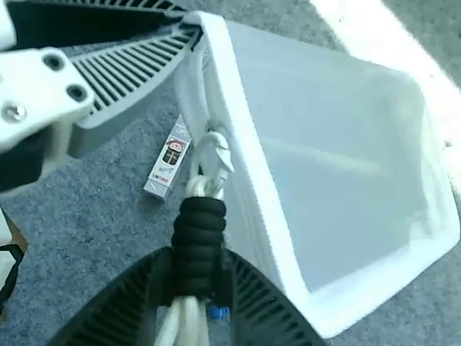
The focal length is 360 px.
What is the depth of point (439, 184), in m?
0.273
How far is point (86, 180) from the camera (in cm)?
25.9
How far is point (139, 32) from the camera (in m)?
0.134
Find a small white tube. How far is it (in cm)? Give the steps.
Location: (168, 166)
Edge pixels: (160, 152), (181, 162)
Size in the image = √((181 − 160)² + (162 − 152)²) = 23 px
True size ≈ 1.6 cm
Distance from the camera = focal length × true size / size in the image = 360 × 1.6 / 23 = 25.0 cm
